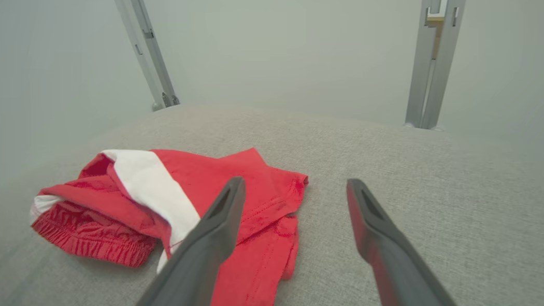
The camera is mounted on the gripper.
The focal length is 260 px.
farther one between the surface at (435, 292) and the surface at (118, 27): surface at (118, 27)
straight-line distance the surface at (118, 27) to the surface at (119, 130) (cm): 58
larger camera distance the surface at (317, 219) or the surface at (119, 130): surface at (119, 130)
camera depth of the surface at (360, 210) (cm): 9
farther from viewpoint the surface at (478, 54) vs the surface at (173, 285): surface at (478, 54)
